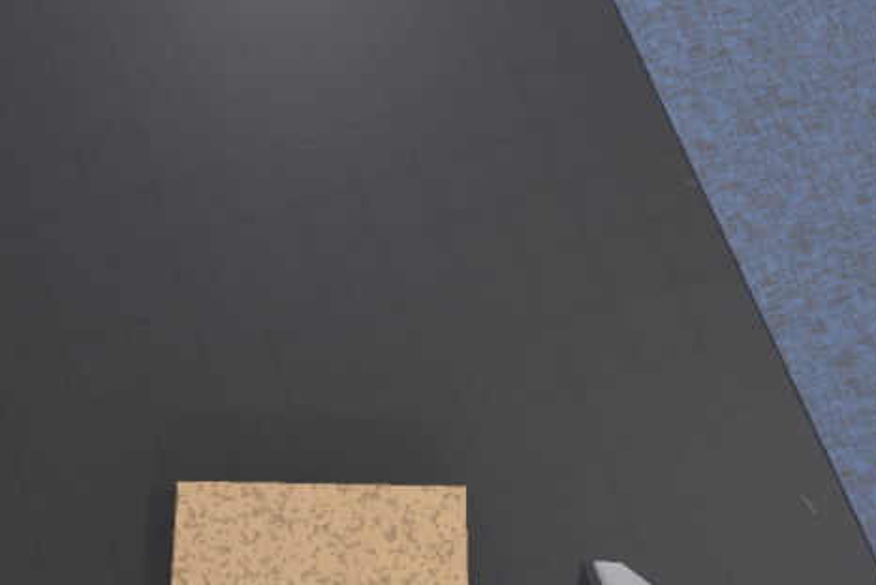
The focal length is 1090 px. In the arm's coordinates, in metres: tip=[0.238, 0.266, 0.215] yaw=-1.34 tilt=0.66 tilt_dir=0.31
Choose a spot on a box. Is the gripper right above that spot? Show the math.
Box: at (318, 535)
Spot straight below the gripper: below the image
Error right in the image: about -0.004 m
Error up in the image: about 0.017 m
Image right, in the arm's axes = (cos(yaw), sin(yaw)) = (cos(-1.34), sin(-1.34)) = (0.229, -0.973)
Image up, in the arm's axes = (-sin(yaw), cos(yaw)) = (0.973, 0.229)
Move = error right * image right + error up * image up = -0.004 * (0.229, -0.973) + 0.017 * (0.973, 0.229) = (0.016, 0.008) m
New position = tip + move = (0.238, 0.266) + (0.016, 0.008) = (0.254, 0.274) m
Length of the move = sqrt(0.016^2 + 0.008^2) = 0.018 m
Lined up (within 0.02 m)? 0.018 < 0.02, so yes
